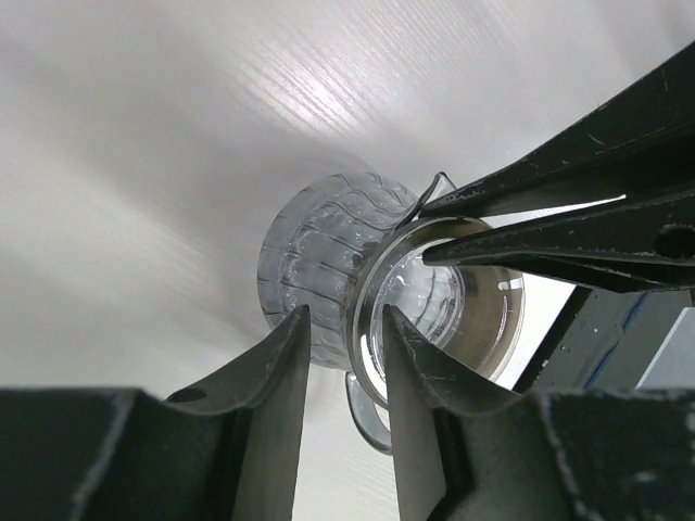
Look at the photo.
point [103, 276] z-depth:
8.0 in
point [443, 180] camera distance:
6.6 in
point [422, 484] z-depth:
2.9 in
